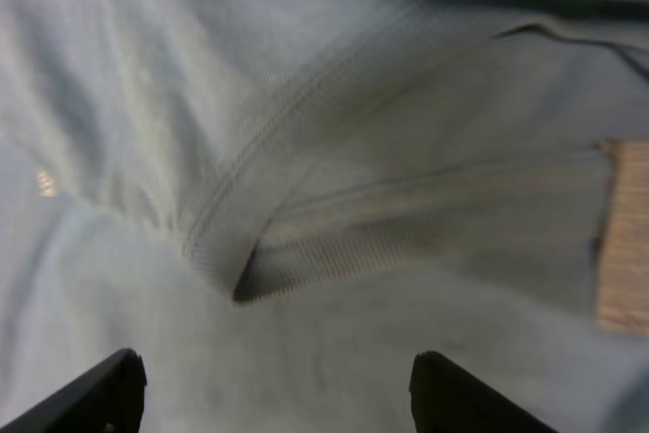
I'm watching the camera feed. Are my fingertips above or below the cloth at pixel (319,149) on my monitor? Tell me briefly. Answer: In the picture, the fingertips are below the cloth at pixel (319,149).
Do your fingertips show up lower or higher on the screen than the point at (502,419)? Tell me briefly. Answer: The fingertips are higher in the picture.
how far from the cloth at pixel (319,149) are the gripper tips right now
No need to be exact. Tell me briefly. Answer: Distance is 65 millimeters.
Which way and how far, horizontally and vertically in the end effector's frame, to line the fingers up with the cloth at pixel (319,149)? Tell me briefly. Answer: Move 13 millimeters to the right and 38 millimeters up.
